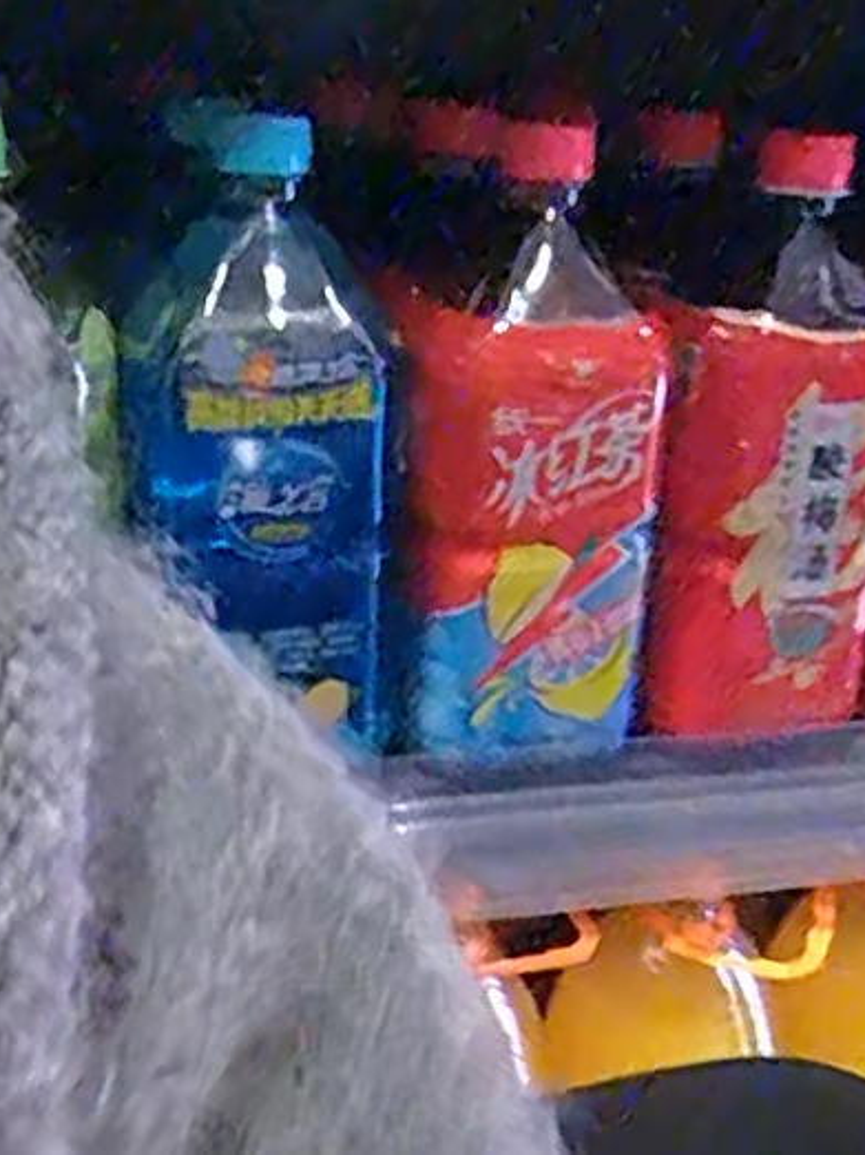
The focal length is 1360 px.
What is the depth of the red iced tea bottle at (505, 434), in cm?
46.1
